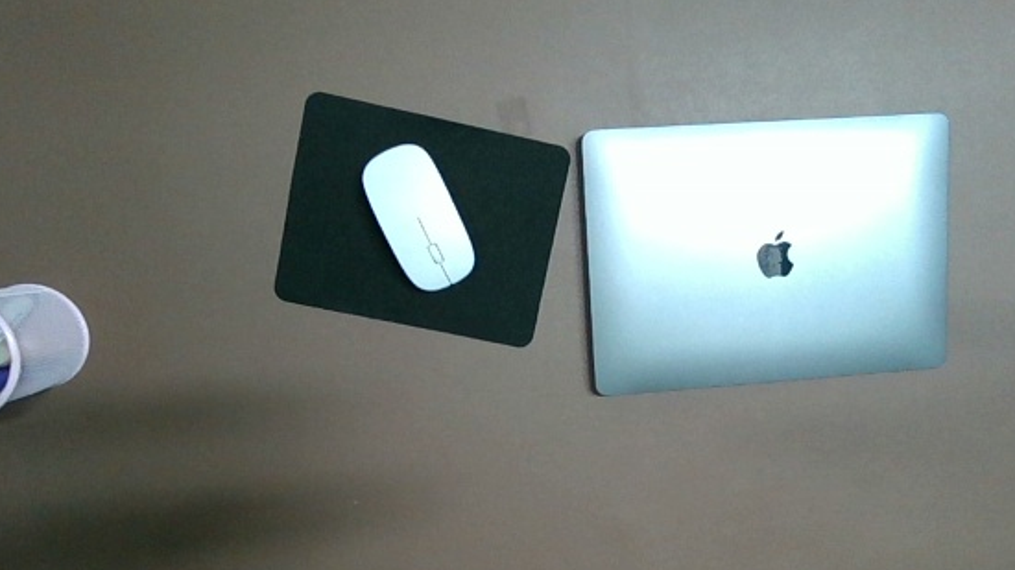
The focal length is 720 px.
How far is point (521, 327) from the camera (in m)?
0.58
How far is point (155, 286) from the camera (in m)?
0.55
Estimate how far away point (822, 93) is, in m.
0.57
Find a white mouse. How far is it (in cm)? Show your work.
Position in the image: (421, 218)
Endpoints: (384, 151), (451, 284)
Size in the image = √((451 - 384)² + (284 - 151)²) = 149 px
Real size ≈ 11.2 cm
Distance = focal length × real size / size in the image = 720 × 11.2 / 149 = 54.1 cm
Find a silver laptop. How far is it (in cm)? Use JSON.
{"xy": [768, 253], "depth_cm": 57.7}
